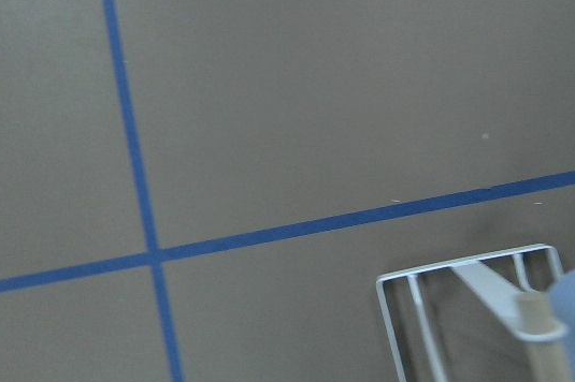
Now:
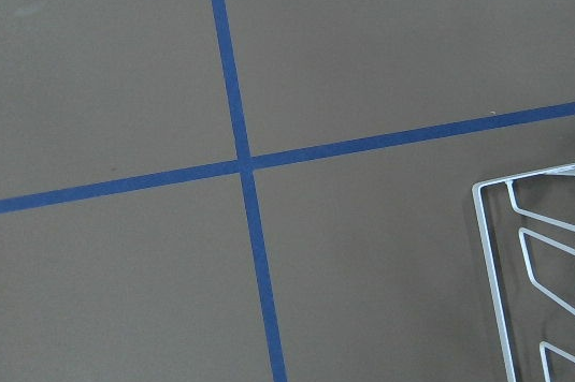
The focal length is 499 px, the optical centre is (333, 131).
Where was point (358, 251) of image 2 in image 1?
[261, 345]
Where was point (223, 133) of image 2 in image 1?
[133, 227]
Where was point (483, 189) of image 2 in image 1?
[386, 283]
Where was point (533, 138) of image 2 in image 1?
[441, 227]
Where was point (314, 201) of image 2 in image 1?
[218, 293]
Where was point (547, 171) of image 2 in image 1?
[451, 264]
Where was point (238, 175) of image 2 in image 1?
[147, 268]
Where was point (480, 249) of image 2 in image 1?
[386, 344]
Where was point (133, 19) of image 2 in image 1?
[55, 122]
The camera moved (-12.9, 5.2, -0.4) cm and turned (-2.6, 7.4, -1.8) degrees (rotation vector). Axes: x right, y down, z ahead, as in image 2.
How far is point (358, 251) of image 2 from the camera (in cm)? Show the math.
In image 1: (261, 345)
Lens distortion: small
With the camera's turn undone = (261, 345) rotated by (2.6, -7.4, 1.8) degrees = (189, 321)
Parallax in x = 189 − 358 = -169 px
Pixels from centre = 189 − 333 = -144 px
Depth = (focal length × move right − pixels from centre × move ahead) / parallax = (499 × (-12.9) − (-144) × (-0.4)) / (-169) = (-6437.1 − 57.6) / (-169) = -6494.7 / (-169) = 38.4 cm
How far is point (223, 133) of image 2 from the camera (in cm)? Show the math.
In image 1: (133, 227)
Lens distortion: small
With the camera's turn undone = (133, 227) rotated by (2.6, -7.4, 1.8) degrees = (53, 201)
Parallax in x = 53 − 223 = -170 px
Pixels from centre = 53 − 333 = -280 px
Depth = (focal length × move right − pixels from centre × move ahead) / parallax = (499 × (-12.9) − (-280) × (-0.4)) / (-170) = (-6437.1 − 112) / (-170) = -6549.1 / (-170) = 38.5 cm
